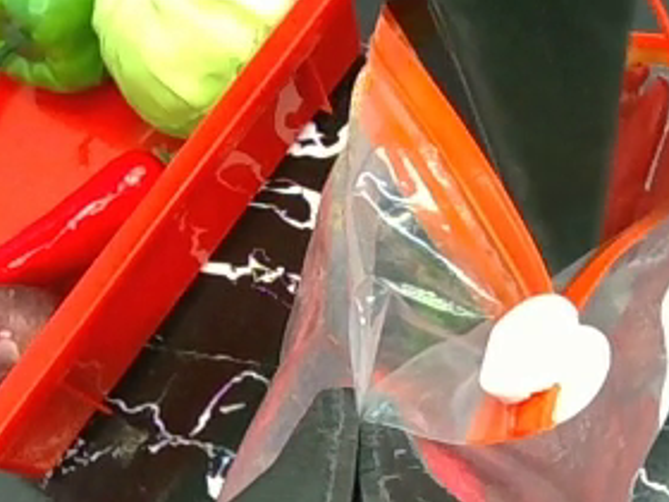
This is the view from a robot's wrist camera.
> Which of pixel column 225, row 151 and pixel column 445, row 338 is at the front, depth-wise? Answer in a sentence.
The nearer one is pixel column 445, row 338.
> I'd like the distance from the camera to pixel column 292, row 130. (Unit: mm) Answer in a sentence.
Its depth is about 445 mm.
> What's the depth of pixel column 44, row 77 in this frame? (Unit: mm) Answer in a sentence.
The depth is 474 mm.
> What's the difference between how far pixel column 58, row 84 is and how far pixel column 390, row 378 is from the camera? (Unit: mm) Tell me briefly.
Around 337 mm deeper.
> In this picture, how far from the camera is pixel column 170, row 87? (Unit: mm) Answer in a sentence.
It's 406 mm away.
